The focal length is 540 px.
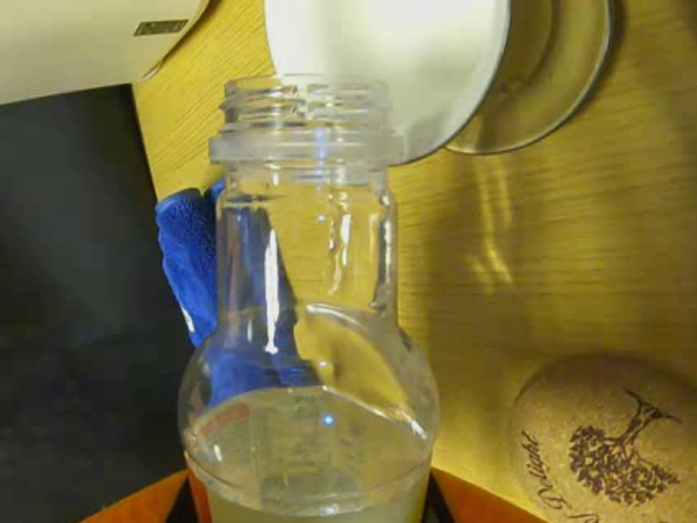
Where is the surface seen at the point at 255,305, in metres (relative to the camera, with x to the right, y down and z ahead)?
(-0.018, 0.010, 0.100)

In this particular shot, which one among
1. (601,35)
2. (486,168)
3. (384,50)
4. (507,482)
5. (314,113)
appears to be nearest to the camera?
(314,113)

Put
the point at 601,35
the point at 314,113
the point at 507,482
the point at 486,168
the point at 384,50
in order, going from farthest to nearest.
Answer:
1. the point at 507,482
2. the point at 486,168
3. the point at 384,50
4. the point at 601,35
5. the point at 314,113

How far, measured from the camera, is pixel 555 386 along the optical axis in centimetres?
17.7

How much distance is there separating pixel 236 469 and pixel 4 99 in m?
0.345

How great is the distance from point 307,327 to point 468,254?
114 mm

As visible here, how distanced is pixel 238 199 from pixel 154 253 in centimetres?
41.7

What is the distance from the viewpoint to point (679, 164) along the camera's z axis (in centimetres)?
12.6

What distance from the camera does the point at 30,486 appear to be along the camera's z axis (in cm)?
36.5

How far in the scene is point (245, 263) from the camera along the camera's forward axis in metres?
0.099

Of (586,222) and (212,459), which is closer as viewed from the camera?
(212,459)

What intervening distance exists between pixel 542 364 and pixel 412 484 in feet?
0.322

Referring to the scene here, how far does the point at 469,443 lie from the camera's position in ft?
0.747

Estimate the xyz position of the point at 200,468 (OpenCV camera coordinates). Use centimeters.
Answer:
(-3.2, 5.1, 10.3)

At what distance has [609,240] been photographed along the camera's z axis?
0.496 ft

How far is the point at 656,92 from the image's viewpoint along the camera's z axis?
0.406 feet

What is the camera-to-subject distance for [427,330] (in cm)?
22.9

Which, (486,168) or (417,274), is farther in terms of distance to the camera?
(417,274)

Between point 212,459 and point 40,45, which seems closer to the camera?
point 212,459

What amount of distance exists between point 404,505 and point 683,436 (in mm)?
101

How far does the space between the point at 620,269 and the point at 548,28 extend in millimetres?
87

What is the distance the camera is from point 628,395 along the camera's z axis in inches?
6.03

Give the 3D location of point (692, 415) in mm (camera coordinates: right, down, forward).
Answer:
(111, 55, 135)
